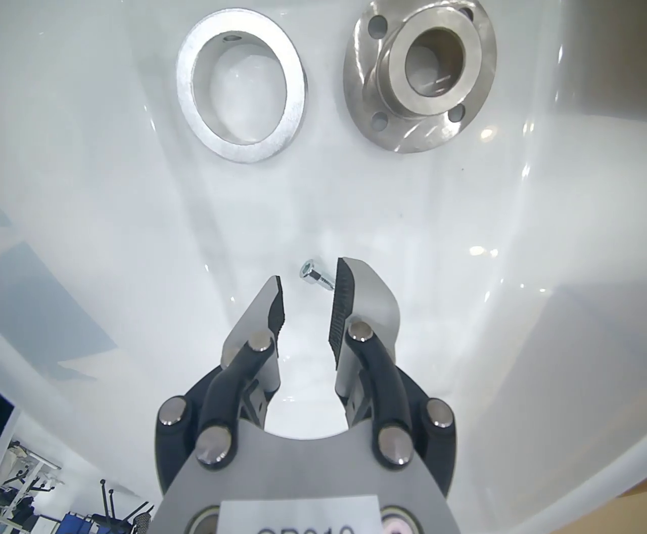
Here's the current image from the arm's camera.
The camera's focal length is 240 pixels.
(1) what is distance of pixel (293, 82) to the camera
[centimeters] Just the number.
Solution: 10.1
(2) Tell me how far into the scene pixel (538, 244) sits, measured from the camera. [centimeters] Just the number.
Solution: 13.3
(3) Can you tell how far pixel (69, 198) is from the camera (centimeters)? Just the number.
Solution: 13.6
